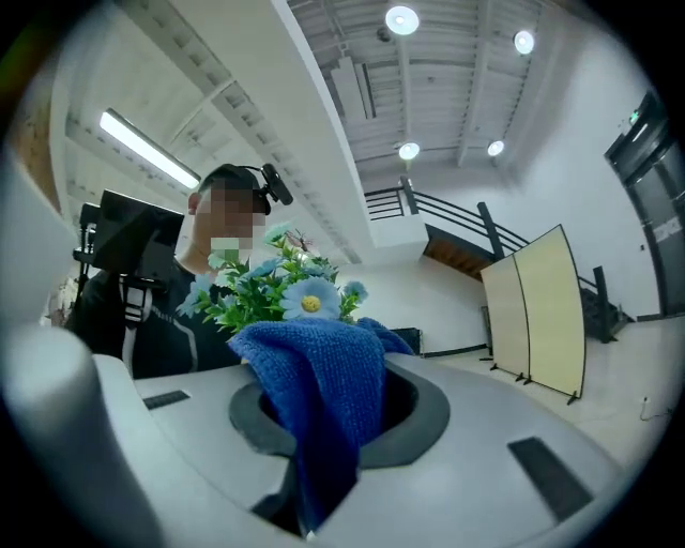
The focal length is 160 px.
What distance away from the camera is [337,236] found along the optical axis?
10.907ft

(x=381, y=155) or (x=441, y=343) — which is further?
(x=381, y=155)

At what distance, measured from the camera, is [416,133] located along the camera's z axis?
3.673m

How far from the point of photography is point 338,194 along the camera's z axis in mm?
1686

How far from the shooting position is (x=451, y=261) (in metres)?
3.642

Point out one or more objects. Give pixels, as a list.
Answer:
- cloth (317,386)

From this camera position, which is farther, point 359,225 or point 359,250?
point 359,250

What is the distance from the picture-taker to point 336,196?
1712 mm

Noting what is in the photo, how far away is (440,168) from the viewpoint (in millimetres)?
4451

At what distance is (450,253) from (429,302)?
1.297 metres

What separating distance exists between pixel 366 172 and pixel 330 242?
3675 millimetres

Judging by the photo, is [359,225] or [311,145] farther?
[359,225]

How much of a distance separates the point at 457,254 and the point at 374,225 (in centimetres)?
201.0

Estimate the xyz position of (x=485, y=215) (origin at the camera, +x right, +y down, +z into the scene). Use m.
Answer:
(3.037, -1.146, 2.673)

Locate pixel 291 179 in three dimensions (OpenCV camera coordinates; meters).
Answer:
(-0.640, -1.141, 1.838)

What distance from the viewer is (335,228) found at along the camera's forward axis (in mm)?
3059

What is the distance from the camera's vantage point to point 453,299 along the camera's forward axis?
355.0 centimetres

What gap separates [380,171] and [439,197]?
7.285ft
